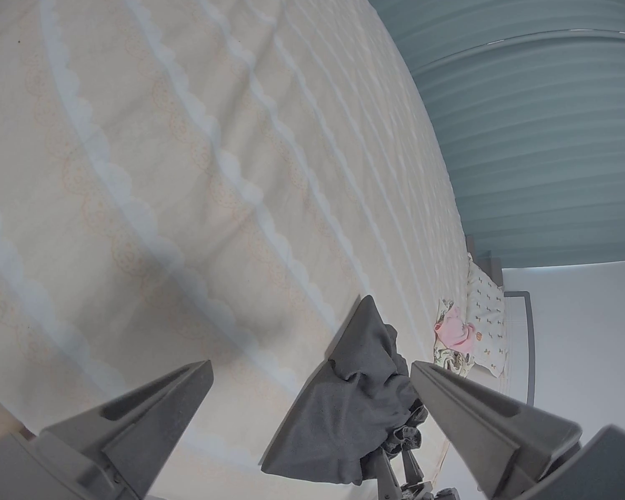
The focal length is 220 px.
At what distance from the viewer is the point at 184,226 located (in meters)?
0.121

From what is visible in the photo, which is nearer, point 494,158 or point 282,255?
point 282,255

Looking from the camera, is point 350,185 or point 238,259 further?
point 350,185

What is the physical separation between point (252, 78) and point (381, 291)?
29.7 centimetres

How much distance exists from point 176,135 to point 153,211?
5.4 cm

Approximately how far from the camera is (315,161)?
0.218 m

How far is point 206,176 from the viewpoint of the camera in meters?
0.133

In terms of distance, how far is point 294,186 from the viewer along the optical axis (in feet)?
0.634

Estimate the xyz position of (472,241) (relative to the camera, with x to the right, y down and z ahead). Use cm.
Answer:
(129.8, -8.0, 152.0)

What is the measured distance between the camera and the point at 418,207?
1.581 feet

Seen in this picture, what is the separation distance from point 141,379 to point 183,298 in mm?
55

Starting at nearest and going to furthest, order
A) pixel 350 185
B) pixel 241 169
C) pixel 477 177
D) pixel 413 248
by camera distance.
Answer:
pixel 241 169, pixel 350 185, pixel 413 248, pixel 477 177

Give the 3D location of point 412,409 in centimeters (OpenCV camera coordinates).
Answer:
(18.3, 28.6, 31.0)

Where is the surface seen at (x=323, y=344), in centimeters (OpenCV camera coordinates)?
(1.1, 9.3, 20.1)

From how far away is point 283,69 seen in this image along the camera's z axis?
196mm

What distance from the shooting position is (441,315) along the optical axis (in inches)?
21.55

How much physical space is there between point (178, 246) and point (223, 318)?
2.18 inches

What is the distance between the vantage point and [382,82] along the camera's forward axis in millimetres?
447

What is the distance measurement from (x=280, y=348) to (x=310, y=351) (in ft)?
0.120

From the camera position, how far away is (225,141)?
0.474 ft

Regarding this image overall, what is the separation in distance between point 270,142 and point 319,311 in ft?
0.526

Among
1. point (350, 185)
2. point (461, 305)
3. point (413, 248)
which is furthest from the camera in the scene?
point (461, 305)

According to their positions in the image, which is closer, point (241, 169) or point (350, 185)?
point (241, 169)
